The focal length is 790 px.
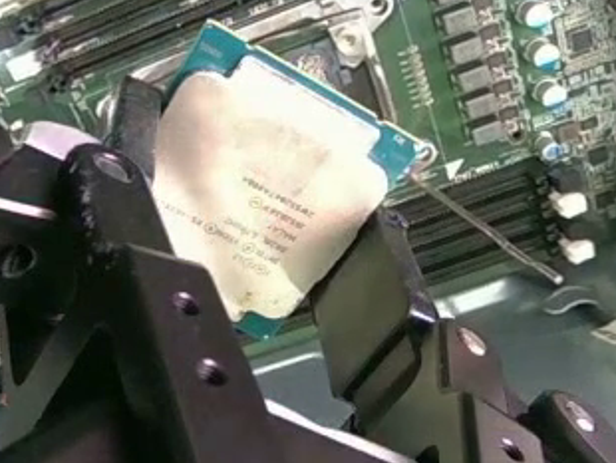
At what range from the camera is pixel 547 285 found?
313mm

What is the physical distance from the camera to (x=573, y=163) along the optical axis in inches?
11.55

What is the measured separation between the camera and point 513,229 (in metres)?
0.30

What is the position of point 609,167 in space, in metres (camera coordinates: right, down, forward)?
(0.107, -0.023, 0.298)

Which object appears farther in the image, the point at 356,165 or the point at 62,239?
the point at 356,165

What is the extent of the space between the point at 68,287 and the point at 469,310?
23.4 centimetres

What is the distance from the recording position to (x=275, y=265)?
15.1cm

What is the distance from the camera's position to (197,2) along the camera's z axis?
0.25 m

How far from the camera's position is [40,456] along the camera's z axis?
0.221 ft

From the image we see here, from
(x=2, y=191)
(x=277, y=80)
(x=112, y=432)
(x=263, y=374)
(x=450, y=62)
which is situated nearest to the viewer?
(x=112, y=432)

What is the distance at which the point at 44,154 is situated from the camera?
0.375ft

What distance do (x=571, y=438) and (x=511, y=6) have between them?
18.2 centimetres

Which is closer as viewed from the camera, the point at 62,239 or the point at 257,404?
the point at 257,404

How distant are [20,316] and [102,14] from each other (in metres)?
0.16

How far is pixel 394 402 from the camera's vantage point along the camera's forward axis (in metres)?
0.12

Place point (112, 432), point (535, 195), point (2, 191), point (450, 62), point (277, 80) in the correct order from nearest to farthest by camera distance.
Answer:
point (112, 432), point (2, 191), point (277, 80), point (450, 62), point (535, 195)

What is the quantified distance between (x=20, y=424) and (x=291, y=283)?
69mm

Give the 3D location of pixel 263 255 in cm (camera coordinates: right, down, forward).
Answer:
(-0.9, 0.5, 14.9)

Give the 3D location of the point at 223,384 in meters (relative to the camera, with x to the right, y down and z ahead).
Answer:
(-0.009, 0.015, 0.078)

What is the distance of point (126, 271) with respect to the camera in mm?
86

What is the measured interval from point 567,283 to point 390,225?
181 millimetres
